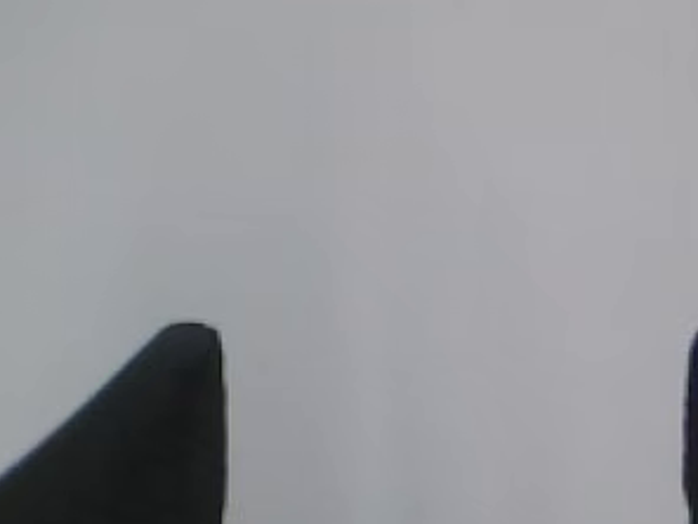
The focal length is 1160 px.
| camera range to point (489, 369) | 0.376 metres |
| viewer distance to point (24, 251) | 0.421 metres |
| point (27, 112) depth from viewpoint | 0.455 metres |
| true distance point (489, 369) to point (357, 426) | 0.045 metres |
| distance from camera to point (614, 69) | 0.435 metres |
